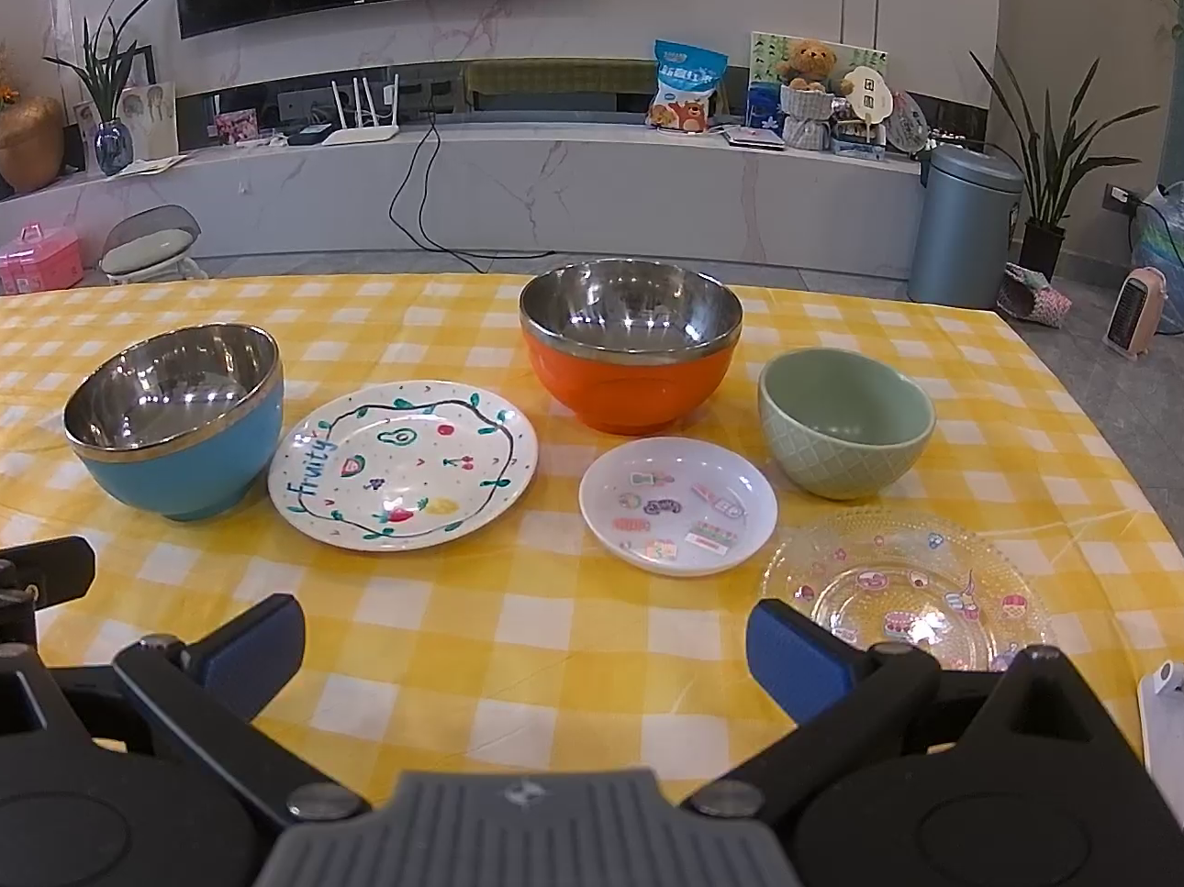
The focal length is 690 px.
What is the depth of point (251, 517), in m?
0.35
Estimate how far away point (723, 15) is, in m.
1.53
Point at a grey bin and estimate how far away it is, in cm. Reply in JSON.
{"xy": [966, 226], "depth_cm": 131.6}
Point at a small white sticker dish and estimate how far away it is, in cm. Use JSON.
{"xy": [677, 505], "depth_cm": 34.3}
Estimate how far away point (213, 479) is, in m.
0.32
